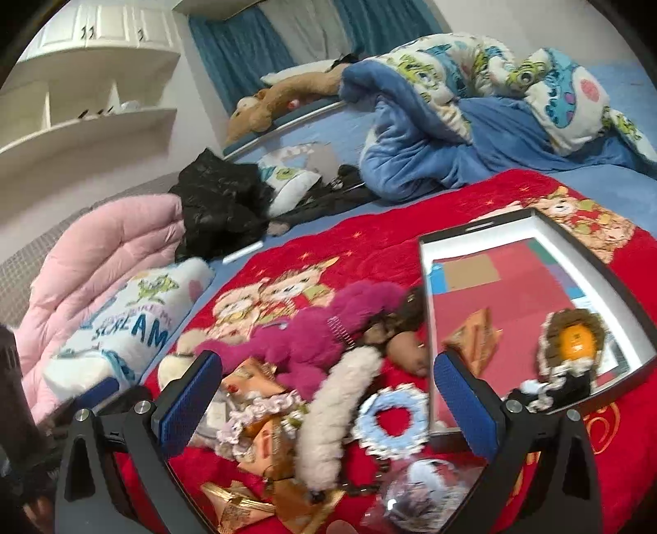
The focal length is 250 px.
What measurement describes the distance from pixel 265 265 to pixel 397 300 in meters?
0.444

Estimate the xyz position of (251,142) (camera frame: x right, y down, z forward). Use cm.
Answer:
(-42.2, -75.6, 121.0)

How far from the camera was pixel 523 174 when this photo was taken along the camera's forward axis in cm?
48.6

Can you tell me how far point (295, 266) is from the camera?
0.584m

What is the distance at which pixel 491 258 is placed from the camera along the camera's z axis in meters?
0.294

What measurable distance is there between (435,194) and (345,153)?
0.640 metres

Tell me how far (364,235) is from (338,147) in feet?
2.660

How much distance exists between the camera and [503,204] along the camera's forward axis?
0.425 m

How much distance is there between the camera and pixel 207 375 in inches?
3.60

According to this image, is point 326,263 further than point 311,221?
No

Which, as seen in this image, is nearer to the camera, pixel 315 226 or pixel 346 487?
pixel 346 487

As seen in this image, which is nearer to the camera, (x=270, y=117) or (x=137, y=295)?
(x=137, y=295)

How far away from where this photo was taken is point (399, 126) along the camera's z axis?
67.4cm

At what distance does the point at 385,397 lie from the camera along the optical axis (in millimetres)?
187

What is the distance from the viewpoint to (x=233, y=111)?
1.349 metres

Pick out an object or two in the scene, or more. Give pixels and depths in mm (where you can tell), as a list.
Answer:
- crocheted ring (553, 335)
- fluffy cream scrunchie (328, 415): 157 mm
- gold packet (476, 336): 171 mm
- light-blue crocheted scrunchie (390, 423): 174 mm

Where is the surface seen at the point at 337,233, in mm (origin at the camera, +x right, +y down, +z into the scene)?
(27, -116, 644)

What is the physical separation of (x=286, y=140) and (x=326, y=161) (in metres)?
0.254
